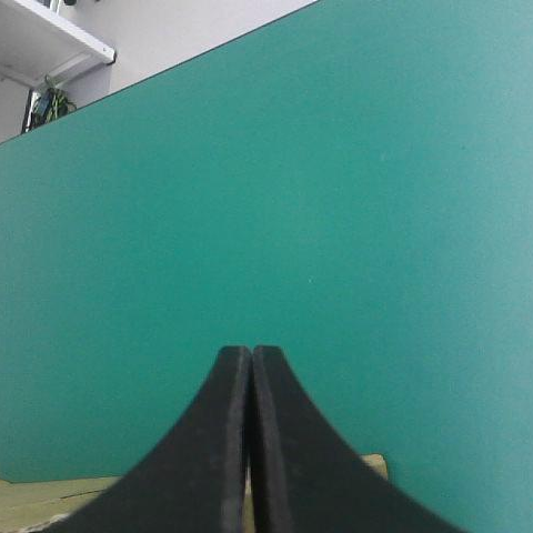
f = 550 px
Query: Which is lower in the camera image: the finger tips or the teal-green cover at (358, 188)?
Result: The finger tips
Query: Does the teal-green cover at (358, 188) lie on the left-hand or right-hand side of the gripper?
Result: Right
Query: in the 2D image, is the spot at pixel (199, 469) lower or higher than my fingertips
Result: Lower
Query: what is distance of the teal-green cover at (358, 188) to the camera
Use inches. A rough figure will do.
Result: 14 inches
